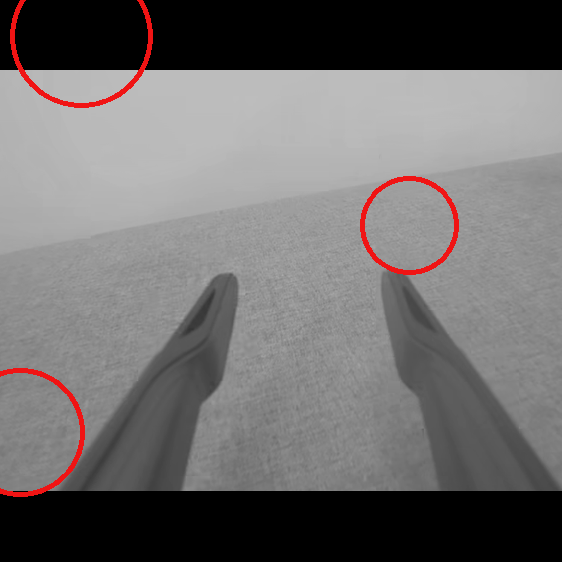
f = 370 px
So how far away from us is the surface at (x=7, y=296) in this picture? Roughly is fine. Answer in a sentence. The photo places the surface at (x=7, y=296) at a depth of 0.24 metres.
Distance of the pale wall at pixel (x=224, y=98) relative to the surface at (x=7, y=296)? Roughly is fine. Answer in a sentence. The distance of the surface at (x=7, y=296) from the pale wall at pixel (x=224, y=98) is about 0.31 metres.
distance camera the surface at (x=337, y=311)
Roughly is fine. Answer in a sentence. From the viewpoint of this photo, the surface at (x=337, y=311) is 0.18 metres away.
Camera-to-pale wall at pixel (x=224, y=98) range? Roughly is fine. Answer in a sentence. The estimated depth of the pale wall at pixel (x=224, y=98) from the camera is 0.42 metres.
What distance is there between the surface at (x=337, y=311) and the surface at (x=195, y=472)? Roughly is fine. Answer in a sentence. distance from the surface at (x=337, y=311) to the surface at (x=195, y=472) is roughly 0.09 metres
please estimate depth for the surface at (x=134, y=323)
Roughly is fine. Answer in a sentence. Seen from the camera, the surface at (x=134, y=323) lies at a depth of 0.19 metres.
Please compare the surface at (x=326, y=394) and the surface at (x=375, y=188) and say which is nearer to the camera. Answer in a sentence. Of the two, the surface at (x=326, y=394) and the surface at (x=375, y=188), the one nearest the camera is the surface at (x=326, y=394).
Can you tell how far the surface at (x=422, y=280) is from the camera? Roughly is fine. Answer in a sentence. From the lens, the surface at (x=422, y=280) is about 0.19 metres away.
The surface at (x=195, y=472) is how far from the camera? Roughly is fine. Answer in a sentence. The estimated depth of the surface at (x=195, y=472) from the camera is 0.13 metres.
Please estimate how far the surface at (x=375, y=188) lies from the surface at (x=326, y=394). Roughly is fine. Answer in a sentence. The real-world distance between the surface at (x=375, y=188) and the surface at (x=326, y=394) is approximately 0.24 metres.
